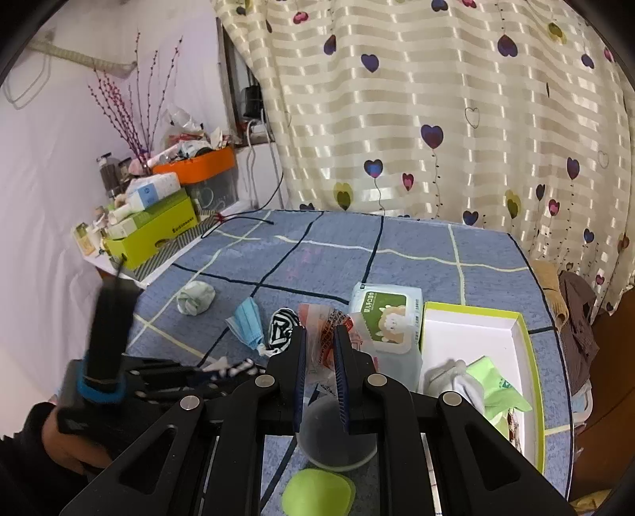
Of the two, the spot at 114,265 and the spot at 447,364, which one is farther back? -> Of the spot at 114,265 and the spot at 447,364, the more distant from the viewpoint is the spot at 114,265.
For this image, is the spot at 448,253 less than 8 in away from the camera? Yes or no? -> no
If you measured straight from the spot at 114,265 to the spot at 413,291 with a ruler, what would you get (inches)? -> The vector from the spot at 114,265 to the spot at 413,291 has a length of 30.8 in.
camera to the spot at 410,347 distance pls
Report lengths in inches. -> The spot at 410,347 lies at roughly 8.2 in from the camera.
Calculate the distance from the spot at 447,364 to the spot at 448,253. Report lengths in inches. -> A straight line from the spot at 447,364 to the spot at 448,253 would be 10.3 in long.
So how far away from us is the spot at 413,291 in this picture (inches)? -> From the look of it, the spot at 413,291 is 11.1 in from the camera.
